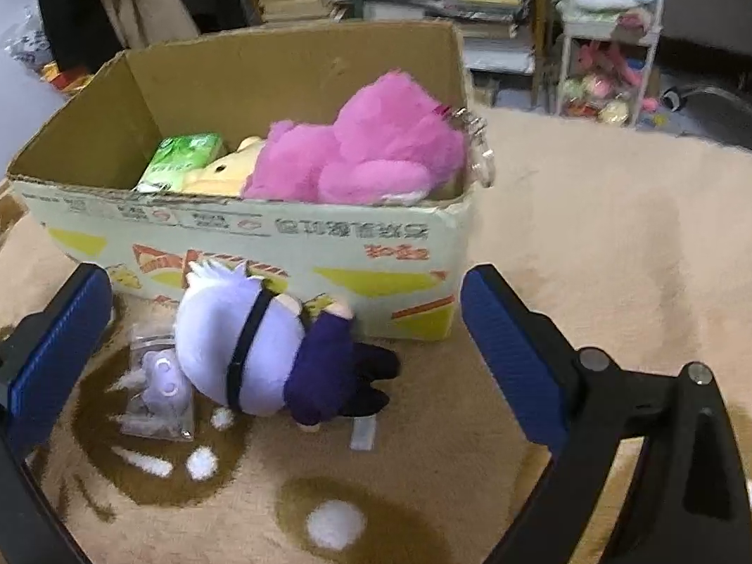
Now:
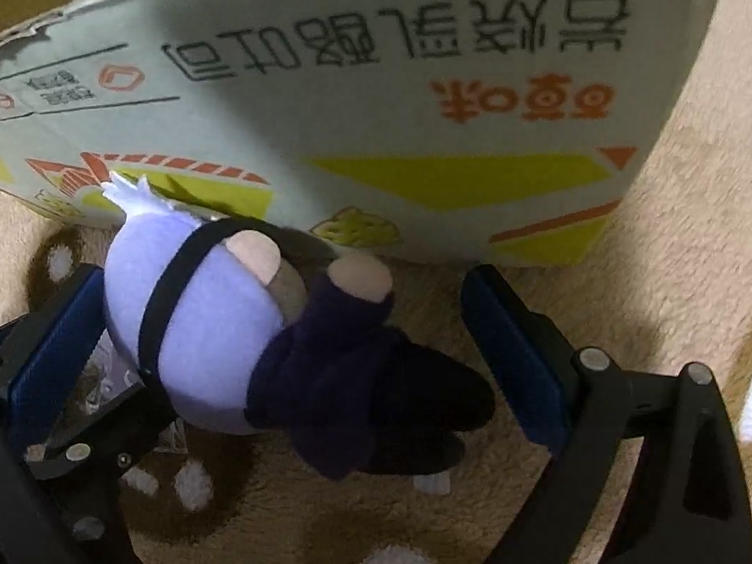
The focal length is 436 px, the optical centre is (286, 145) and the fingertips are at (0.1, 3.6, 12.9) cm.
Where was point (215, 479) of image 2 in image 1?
[219, 458]
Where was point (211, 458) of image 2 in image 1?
[218, 444]
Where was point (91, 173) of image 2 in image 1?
[183, 261]
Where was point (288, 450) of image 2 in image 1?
[273, 434]
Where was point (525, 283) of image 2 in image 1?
[414, 348]
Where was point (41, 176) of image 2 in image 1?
[135, 256]
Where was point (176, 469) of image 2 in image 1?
[188, 454]
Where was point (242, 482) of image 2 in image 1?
[237, 458]
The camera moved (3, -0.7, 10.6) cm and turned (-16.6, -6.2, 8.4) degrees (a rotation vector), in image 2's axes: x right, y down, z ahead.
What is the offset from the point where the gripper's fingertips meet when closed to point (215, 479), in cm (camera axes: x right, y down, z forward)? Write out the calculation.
In image 1: (219, 458)
Lens distortion: significant, but it mostly cancels in the depth
Without the rotation = (219, 458) rotated by (16.6, 6.2, -8.4) degrees = (304, 297)
Disparity in y = 297 - 479 = -182 px
Pixels from centre = 297 - 145 = 152 px
Depth = (focal length · move down - pixels from centre · move ahead) / disparity = (436 · (-0.7) - 152 · 10.6) / (-182) = (-305.2 - 1611.2) / (-182) = -1916.4 / (-182) = 10.5 cm
Right of the camera ≈ -2.2 cm
Down from the camera ≈ 10.5 cm
From the fingertips = (right, down, depth) - fingertips = (-2.2, 10.5, 10.5) - (0.1, 3.6, 12.9) = (-2.3, 6.9, -2.4) cm
Between the fingers? no
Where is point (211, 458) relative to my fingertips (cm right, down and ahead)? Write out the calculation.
In image 1: (218, 444)
Lens distortion: too large to triangulate
Depth by eye ≈ 11.8 cm
Right of the camera ≈ -2.6 cm
Down from the camera ≈ 10.6 cm
From the fingertips = (right, down, depth) - fingertips = (-2.6, 10.6, 11.8) - (0.1, 3.6, 12.9) = (-2.7, 7.0, -1.1) cm
Between the fingers? no
